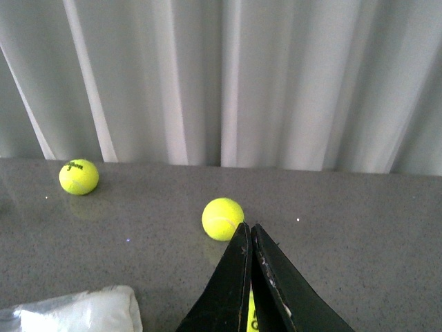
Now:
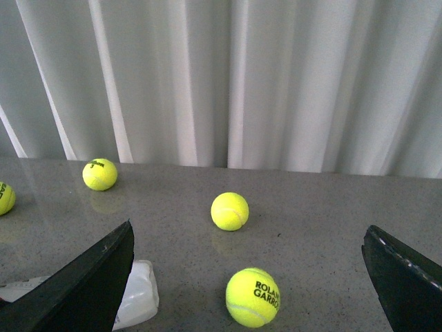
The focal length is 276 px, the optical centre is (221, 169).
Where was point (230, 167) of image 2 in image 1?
[223, 165]
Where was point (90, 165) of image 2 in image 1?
[67, 168]
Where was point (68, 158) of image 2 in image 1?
[46, 157]
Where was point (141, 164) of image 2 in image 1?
[127, 163]
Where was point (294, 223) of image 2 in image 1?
[294, 230]
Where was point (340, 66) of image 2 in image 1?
[344, 54]
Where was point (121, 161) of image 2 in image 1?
[105, 160]
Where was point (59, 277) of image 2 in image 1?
on the gripper
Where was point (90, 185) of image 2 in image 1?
[67, 189]
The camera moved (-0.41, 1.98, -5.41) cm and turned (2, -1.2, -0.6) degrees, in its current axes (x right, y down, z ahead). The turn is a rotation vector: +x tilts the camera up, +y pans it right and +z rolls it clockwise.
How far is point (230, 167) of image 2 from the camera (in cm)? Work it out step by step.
In image 1: (223, 165)
Lens distortion: small
Without the rotation = (223, 165) rotated by (-2, 1.2, 0.6) degrees = (229, 175)
Shift in y = 175 - 167 = 8 px, too small to triangulate
Estimated depth ≈ 70.2 cm
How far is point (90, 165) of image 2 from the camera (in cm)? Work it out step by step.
In image 1: (67, 168)
Lens distortion: small
Without the rotation = (67, 168) rotated by (-2, 1.2, 0.6) degrees = (74, 176)
Shift in x = 74 - 90 = -16 px
Pixels from centre = 74 - 221 = -147 px
Depth = (focal length · move right - pixels from centre · move ahead) / shift = (276 · (-0.41) - (-147) · (-5.41)) / (-16) = (-113.16 - 795.27) / (-16) = -908.43 / (-16) = 56.8 cm
